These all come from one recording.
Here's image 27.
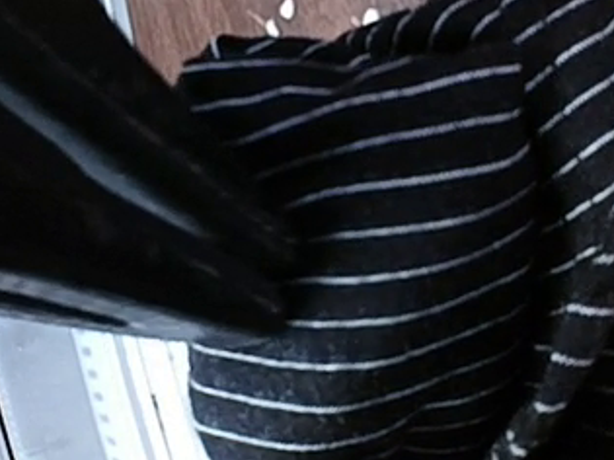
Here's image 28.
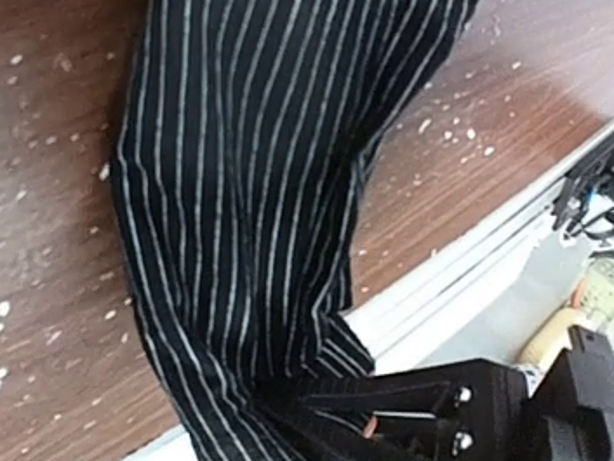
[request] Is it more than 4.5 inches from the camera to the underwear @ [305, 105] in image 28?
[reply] yes
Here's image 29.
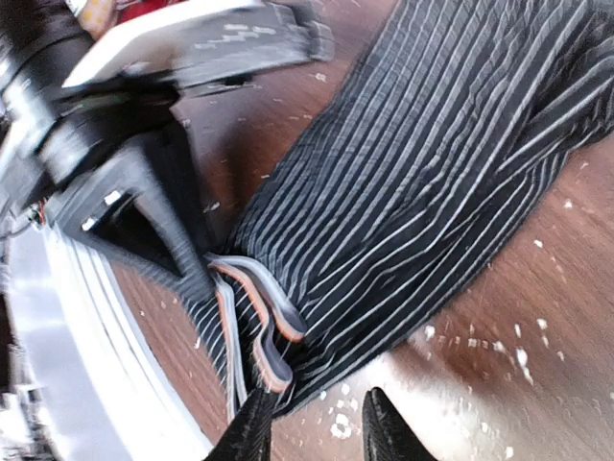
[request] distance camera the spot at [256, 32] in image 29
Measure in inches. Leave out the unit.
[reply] 3.6
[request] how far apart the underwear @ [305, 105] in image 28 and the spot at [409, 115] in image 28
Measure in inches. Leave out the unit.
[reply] 3.2
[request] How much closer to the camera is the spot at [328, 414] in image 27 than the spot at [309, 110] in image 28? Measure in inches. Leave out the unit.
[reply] 3.4
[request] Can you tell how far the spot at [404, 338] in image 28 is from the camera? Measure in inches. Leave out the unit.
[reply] 15.5
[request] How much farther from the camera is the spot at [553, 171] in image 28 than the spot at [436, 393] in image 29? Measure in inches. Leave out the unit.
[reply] 11.7
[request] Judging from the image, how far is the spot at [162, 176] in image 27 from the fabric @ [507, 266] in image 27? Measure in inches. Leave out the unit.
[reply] 1.7
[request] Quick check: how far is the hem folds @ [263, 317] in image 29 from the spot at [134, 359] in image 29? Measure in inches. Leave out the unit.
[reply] 6.2
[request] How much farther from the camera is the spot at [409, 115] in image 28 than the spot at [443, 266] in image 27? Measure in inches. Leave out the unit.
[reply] 6.0
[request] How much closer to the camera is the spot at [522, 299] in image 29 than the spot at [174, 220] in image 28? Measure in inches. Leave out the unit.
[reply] 2.0
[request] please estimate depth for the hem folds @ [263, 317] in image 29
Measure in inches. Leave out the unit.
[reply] 5.8
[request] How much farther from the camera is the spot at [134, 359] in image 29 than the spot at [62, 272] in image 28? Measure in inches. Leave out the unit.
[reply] 2.7
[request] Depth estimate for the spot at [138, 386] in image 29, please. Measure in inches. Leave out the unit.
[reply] 8.7
